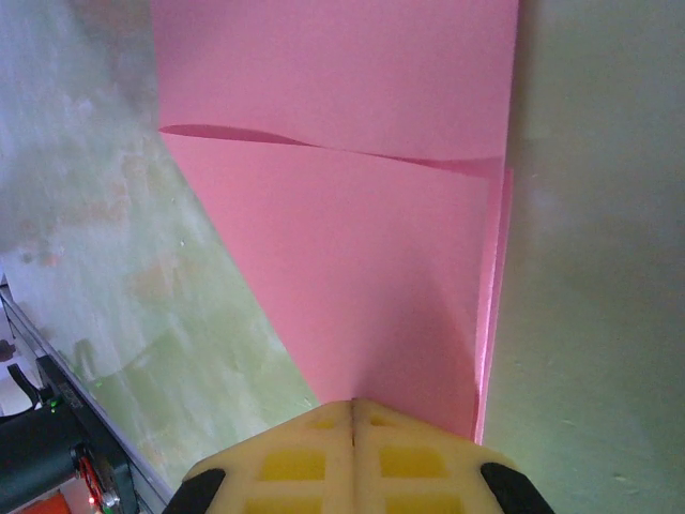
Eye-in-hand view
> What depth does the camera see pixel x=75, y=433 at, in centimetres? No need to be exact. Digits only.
32
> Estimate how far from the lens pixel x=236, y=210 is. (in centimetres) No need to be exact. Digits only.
11
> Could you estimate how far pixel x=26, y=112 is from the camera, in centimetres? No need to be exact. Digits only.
23
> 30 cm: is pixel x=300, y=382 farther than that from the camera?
no
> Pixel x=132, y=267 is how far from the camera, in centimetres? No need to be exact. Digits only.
17
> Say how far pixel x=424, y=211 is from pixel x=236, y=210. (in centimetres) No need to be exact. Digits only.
6
